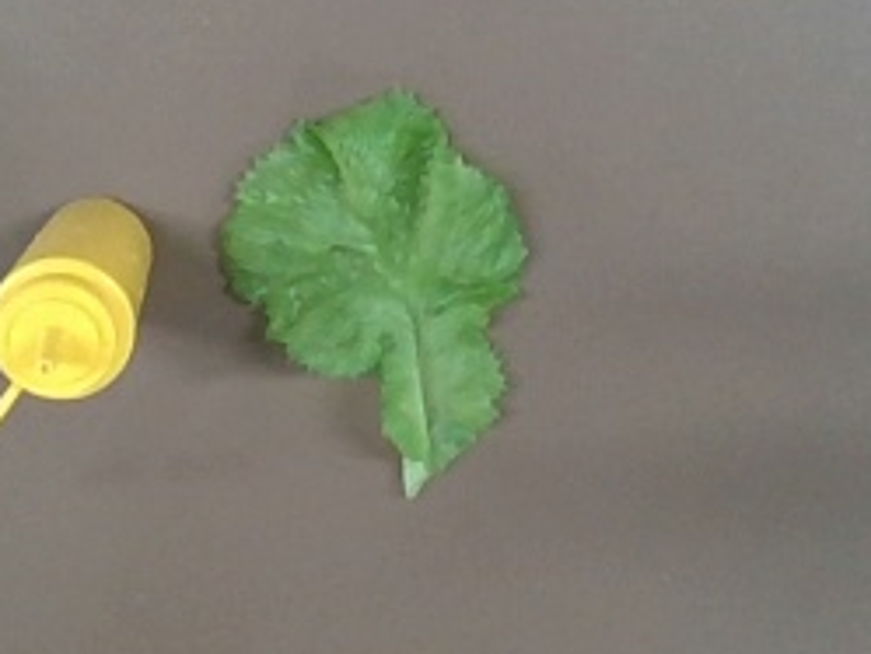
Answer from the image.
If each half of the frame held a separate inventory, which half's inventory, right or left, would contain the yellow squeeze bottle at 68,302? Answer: left
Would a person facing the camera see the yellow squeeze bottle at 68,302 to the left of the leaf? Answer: no
